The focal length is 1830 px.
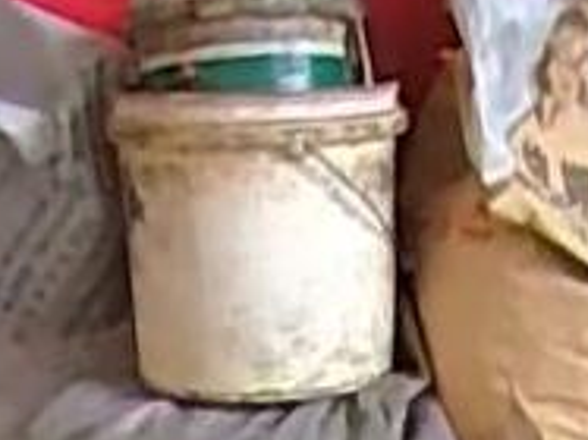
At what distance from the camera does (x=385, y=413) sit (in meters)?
1.593

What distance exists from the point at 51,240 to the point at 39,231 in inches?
0.61

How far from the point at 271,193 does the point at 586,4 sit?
0.450 metres

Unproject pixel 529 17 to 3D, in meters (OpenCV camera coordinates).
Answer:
(0.247, -0.213, 1.907)

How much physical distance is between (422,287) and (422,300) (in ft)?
0.037

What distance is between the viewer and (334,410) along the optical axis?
1.602m

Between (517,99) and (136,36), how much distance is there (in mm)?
388

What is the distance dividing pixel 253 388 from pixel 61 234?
1.004 feet

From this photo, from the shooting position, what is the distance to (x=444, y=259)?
1.669 m

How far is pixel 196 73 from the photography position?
1671mm

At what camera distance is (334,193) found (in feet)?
5.420

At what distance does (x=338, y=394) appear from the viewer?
5.350ft

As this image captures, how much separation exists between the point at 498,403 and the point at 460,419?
37 millimetres

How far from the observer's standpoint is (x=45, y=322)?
187.4 cm

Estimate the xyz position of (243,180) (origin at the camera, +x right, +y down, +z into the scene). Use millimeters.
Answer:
(-44, -35, 1616)

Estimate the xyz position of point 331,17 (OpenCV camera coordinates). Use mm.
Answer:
(36, -195, 1756)

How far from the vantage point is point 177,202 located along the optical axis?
1.646m

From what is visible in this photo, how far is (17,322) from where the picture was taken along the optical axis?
1.874 m
